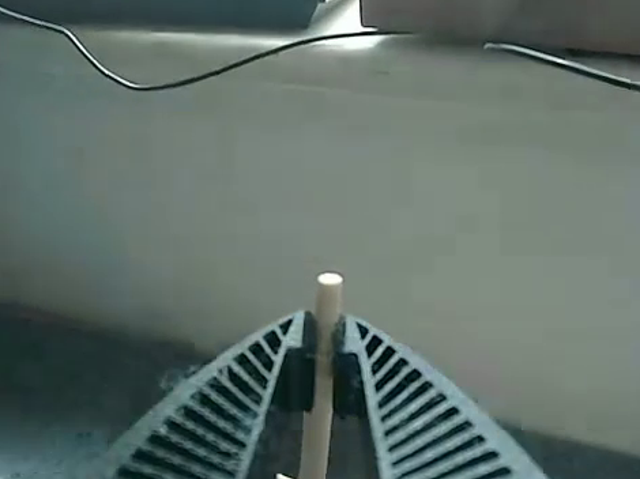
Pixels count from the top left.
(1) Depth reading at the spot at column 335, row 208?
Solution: Estimated at 38.3 centimeters.
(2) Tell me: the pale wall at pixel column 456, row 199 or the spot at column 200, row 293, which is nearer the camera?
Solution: The pale wall at pixel column 456, row 199 sits closer.
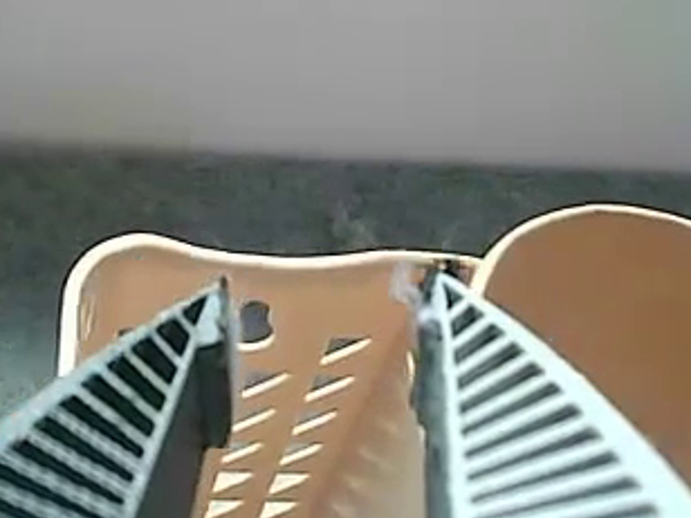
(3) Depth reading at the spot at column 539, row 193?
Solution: Estimated at 48.6 centimeters.
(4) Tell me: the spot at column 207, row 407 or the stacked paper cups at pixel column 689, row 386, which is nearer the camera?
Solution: The spot at column 207, row 407 sits closer.
